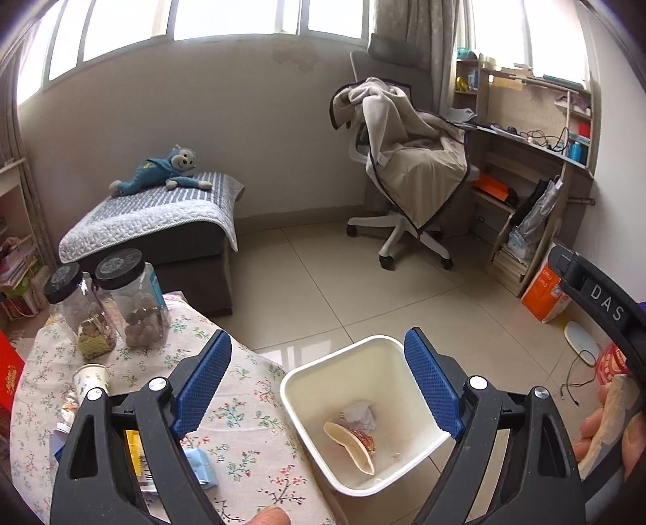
[request] From the camera's point of view, which is nearer: pixel 452,191 or pixel 338,87?
[reply] pixel 452,191
[request] Is pixel 452,76 more distant from the camera than 200 centimeters? Yes or no?
[reply] No
[request] Give me the range from the camera to pixel 261,309. Use cm. No need to be exact. Number only.
[reply] 83
[request] Less than 45 centimeters between the lens and pixel 490,106? Yes or no?
[reply] No
